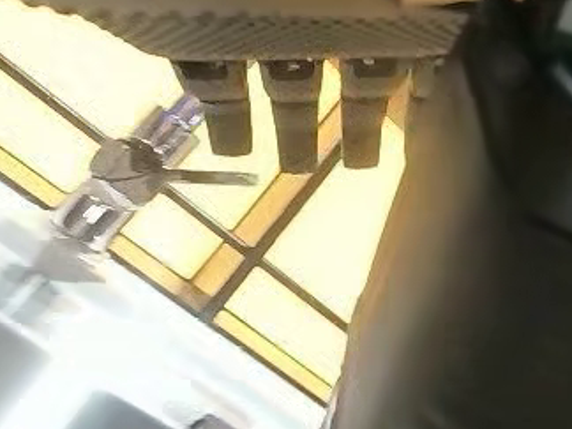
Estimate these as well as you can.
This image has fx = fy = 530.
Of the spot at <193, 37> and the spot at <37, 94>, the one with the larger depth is the spot at <37, 94>.
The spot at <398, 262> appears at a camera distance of 0.063 metres.
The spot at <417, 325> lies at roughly 0.062 metres from the camera.
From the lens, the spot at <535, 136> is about 0.046 metres away.
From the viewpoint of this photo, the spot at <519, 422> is 0.059 metres away.
